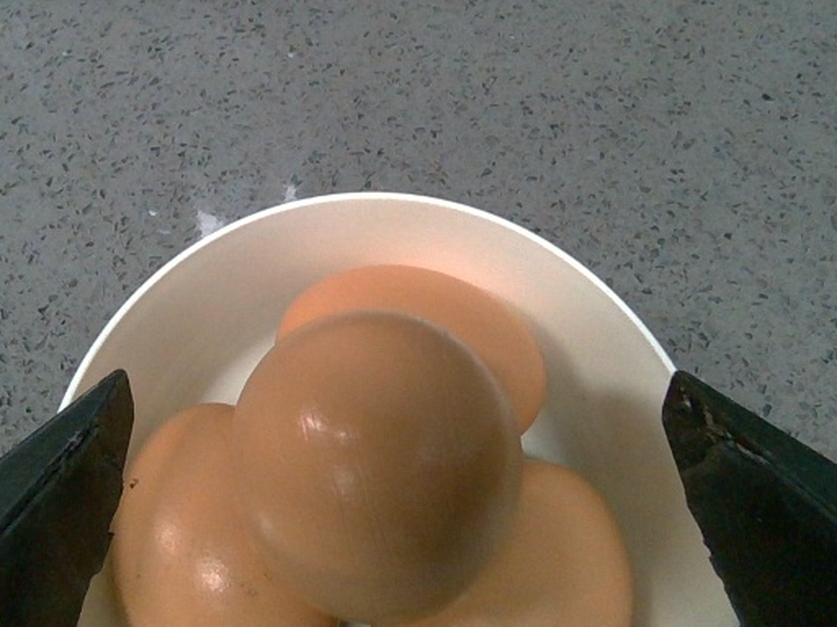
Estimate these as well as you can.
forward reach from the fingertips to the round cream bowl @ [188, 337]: 0.029 meters
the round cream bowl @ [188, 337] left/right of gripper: left
